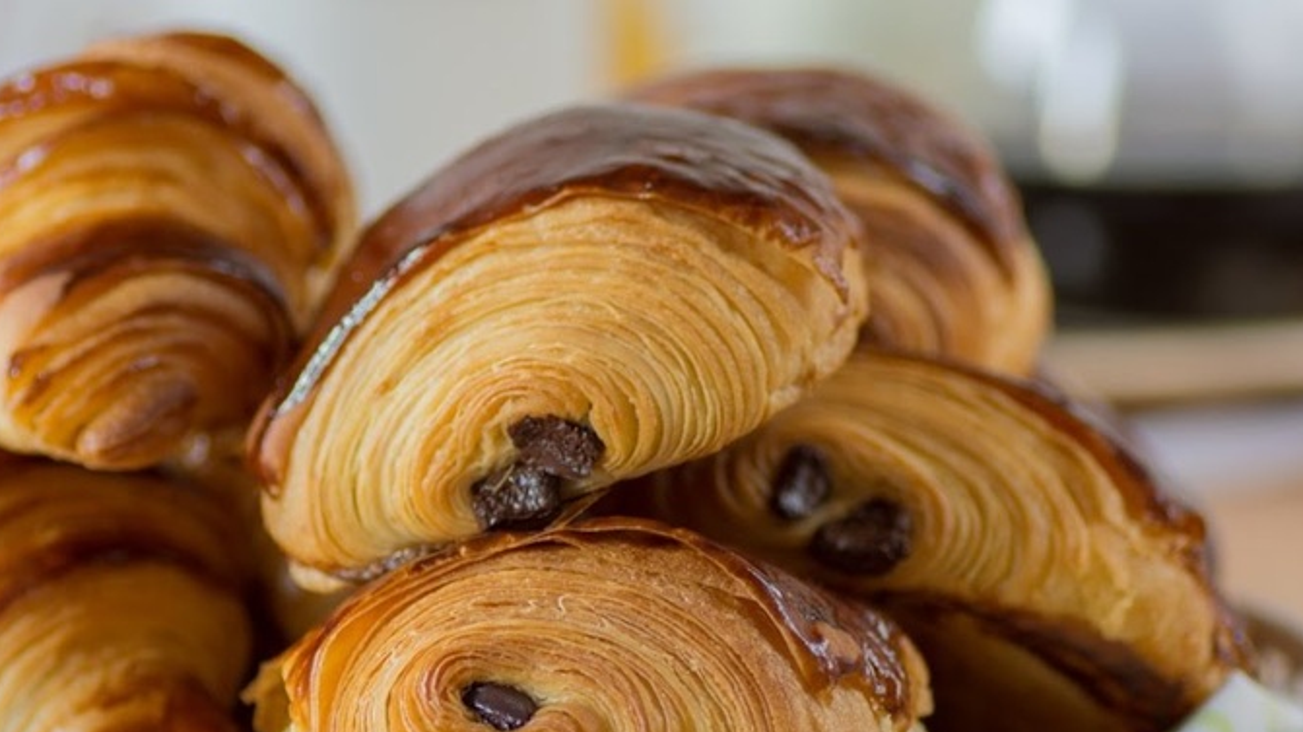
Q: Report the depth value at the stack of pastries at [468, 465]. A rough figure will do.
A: 515mm
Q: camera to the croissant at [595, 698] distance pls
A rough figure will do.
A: 497mm
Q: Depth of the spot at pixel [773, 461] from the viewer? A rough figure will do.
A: 546mm
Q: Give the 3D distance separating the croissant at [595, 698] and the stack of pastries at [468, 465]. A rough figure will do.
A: 40mm
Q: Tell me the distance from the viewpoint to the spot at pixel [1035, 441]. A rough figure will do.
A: 555mm
